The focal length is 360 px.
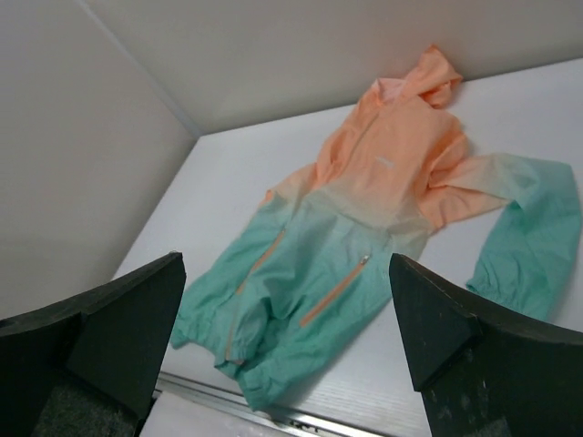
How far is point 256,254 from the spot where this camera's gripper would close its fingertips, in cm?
55.1

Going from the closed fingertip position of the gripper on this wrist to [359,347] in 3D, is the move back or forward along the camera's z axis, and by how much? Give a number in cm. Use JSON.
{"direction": "forward", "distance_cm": 36.1}

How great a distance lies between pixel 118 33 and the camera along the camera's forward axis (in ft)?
3.10

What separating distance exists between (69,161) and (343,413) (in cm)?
82.9

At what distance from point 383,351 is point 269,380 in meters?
0.16

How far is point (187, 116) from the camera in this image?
1155 mm

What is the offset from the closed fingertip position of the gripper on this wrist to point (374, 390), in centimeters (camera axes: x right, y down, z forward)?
(10.5, 21.0, 31.7)

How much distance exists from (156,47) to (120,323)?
104.2 cm

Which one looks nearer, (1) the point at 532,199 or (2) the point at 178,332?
(1) the point at 532,199

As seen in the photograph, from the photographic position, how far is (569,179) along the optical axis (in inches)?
20.46

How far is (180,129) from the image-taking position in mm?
1153

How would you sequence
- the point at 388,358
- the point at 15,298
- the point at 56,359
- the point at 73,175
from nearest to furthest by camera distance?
the point at 56,359 → the point at 388,358 → the point at 15,298 → the point at 73,175

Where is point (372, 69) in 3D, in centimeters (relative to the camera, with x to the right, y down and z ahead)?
(17.2, -34.6, 84.3)

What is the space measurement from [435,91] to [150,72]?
79.5 centimetres

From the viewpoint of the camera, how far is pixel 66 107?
2.811 feet

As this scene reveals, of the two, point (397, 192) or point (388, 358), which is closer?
point (388, 358)

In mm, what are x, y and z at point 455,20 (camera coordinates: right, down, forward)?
(308, -387, 700)

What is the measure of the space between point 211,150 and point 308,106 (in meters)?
0.31

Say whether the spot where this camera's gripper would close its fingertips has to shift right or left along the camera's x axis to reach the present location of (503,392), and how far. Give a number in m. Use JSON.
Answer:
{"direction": "right", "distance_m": 0.044}

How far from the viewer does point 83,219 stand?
2.893 ft

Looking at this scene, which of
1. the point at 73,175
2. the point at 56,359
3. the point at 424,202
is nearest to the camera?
the point at 56,359

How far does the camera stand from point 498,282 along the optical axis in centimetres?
47.8

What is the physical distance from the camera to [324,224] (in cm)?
65.3

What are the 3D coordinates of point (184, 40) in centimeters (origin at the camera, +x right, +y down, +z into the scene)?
(-29.6, -45.1, 91.3)

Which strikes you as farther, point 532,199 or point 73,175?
point 73,175

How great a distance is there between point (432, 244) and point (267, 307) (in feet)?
0.91

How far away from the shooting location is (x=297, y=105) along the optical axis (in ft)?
3.27
